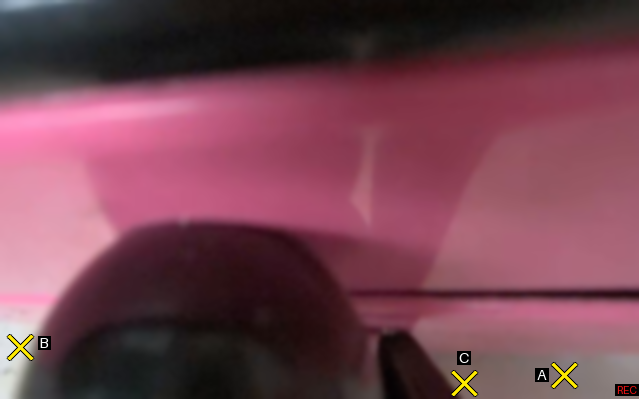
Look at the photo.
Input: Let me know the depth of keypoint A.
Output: 0.186 m
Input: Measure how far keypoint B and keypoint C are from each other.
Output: 0.188 m
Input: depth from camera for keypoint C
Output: 0.188 m
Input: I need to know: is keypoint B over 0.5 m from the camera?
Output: no
